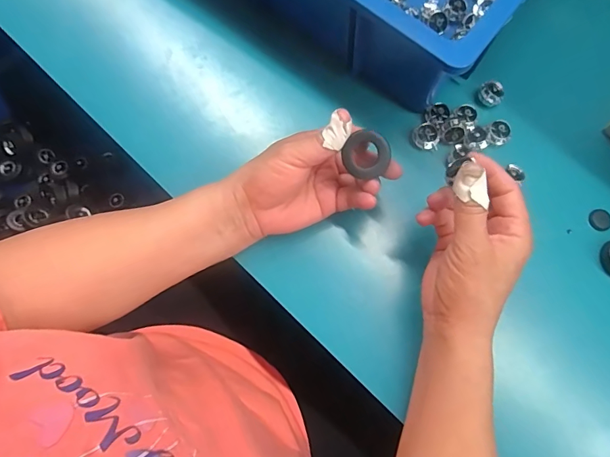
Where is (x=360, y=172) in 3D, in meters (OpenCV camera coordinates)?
(0.044, -0.044, 0.329)

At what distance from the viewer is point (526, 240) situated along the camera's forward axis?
293 millimetres

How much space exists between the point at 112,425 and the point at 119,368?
47 millimetres

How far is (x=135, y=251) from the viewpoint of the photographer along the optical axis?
13.08 inches

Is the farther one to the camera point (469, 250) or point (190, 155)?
point (190, 155)

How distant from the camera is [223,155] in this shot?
1.352ft

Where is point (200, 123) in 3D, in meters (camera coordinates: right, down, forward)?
(-0.100, -0.102, 0.417)

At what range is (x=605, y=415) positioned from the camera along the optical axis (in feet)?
1.323

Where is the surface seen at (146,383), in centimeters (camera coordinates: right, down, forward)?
(-10.4, 10.3, 29.0)

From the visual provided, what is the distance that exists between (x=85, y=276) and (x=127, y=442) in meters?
0.136

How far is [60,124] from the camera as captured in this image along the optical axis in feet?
2.185

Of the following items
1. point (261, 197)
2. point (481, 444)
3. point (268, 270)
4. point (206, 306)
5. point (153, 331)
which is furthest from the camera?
point (206, 306)

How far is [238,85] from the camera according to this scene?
0.429m

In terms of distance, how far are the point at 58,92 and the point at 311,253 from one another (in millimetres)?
491

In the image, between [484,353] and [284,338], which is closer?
[484,353]

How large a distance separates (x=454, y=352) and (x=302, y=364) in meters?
0.275

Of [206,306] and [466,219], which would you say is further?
[206,306]

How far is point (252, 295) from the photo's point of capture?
1.795 ft

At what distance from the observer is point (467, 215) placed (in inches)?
10.78

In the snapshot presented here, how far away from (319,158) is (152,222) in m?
0.139

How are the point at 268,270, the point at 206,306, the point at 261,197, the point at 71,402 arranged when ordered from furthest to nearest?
the point at 206,306 > the point at 268,270 > the point at 261,197 > the point at 71,402

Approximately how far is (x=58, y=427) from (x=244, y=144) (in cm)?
27.4

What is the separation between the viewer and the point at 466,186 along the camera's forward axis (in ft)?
0.893
